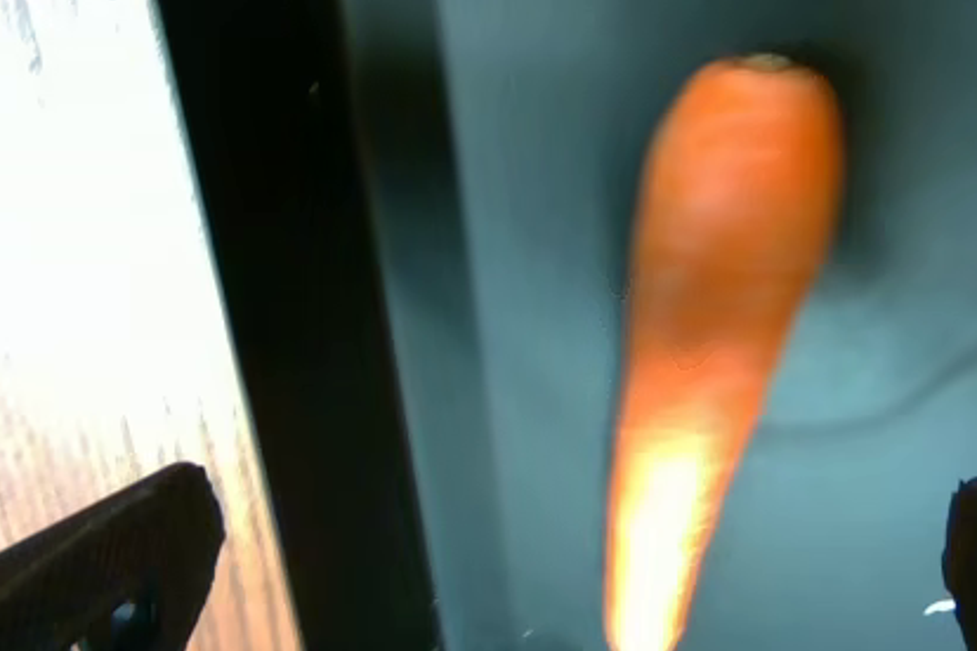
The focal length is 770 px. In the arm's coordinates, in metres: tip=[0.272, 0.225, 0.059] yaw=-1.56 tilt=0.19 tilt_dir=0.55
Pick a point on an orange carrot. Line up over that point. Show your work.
Orange carrot: at (742, 180)
Spot straight below the gripper: (611, 315)
Gap right in the image ≈ 0.021 m
Gap up in the image ≈ 0.035 m
Image right, in the arm's axes = (cos(yaw), sin(yaw)) = (cos(-1.56), sin(-1.56)) = (0.011, -1.000)
Image up, in the arm's axes = (-sin(yaw), cos(yaw)) = (1.000, 0.011)
Move = gap right × image right + gap up × image up = 0.021 × (0.011, -1.000) + 0.035 × (1.000, 0.011) = (0.035, -0.021) m
Target = tip + move = (0.272, 0.225) + (0.035, -0.021) = (0.307, 0.204) m
Length of the move = √(0.035² + (-0.021)²) = 0.041 m
Already lined up (within 0.02 m)? 0.041 ≥ 0.02, so no
